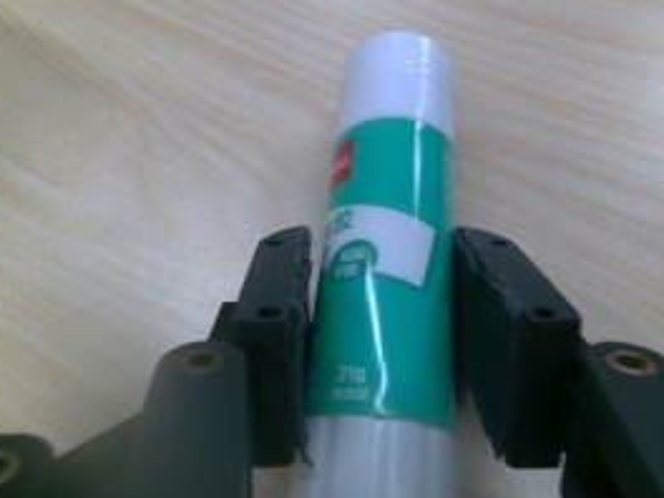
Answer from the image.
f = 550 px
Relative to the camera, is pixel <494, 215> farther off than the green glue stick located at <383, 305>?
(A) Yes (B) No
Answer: A
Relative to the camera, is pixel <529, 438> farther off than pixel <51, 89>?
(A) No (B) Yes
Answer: A
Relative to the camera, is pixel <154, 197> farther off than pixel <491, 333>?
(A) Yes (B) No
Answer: A
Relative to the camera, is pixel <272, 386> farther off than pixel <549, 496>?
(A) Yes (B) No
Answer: B
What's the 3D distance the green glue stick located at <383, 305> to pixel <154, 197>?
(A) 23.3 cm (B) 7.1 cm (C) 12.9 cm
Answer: B
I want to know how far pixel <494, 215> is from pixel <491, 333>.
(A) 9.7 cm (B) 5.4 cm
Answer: B
